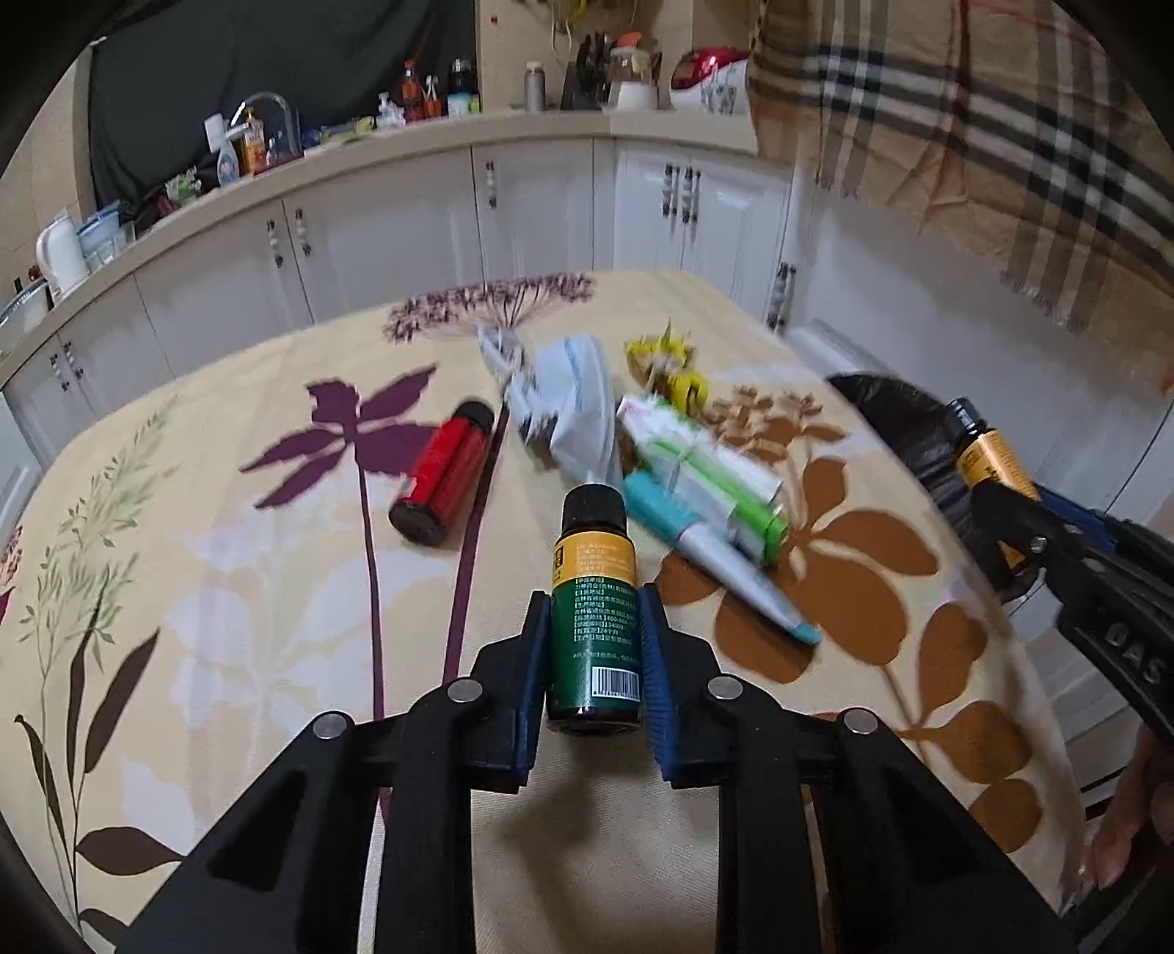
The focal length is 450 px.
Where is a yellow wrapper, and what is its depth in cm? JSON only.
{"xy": [668, 368], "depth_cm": 21.1}
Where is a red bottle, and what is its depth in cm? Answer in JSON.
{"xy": [441, 478], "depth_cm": 16.1}
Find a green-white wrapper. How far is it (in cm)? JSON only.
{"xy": [705, 470], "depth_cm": 15.6}
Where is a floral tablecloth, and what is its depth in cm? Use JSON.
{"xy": [221, 588], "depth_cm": 14.4}
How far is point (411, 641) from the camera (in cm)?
13.8
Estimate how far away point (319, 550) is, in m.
0.161
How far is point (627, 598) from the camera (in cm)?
11.1
